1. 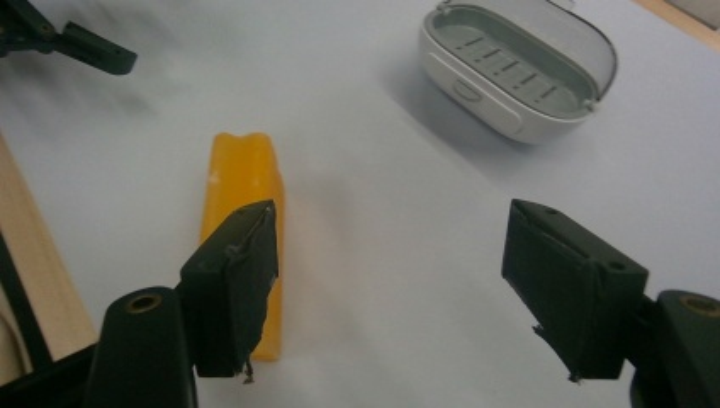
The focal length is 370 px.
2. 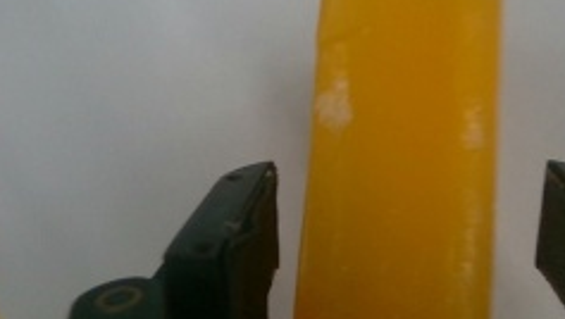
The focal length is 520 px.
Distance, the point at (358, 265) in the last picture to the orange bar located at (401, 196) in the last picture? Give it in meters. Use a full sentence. The 3D distance between the point at (358, 265) in the last picture and the orange bar located at (401, 196) in the last picture comes to 0.013 metres.
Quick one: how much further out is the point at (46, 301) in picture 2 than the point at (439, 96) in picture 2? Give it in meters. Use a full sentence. With the point at (439, 96) in picture 2 set to zero depth, the point at (46, 301) in picture 2 sits at 0.072 metres.
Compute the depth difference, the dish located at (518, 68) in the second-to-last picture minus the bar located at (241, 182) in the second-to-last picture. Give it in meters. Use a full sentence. Compared with the bar located at (241, 182) in the second-to-last picture, the dish located at (518, 68) in the second-to-last picture is farther from the lens by 0.085 metres.
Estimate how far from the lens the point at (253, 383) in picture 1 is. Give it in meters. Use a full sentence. The point at (253, 383) in picture 1 appears at a camera distance of 0.199 metres.
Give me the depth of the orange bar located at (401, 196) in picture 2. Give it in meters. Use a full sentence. Relative to the camera, the orange bar located at (401, 196) in picture 2 sits at a depth of 0.078 metres.
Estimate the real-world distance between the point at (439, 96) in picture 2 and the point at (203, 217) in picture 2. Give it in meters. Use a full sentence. Taking depth into account, the point at (439, 96) in picture 2 and the point at (203, 217) in picture 2 are 0.041 metres apart.
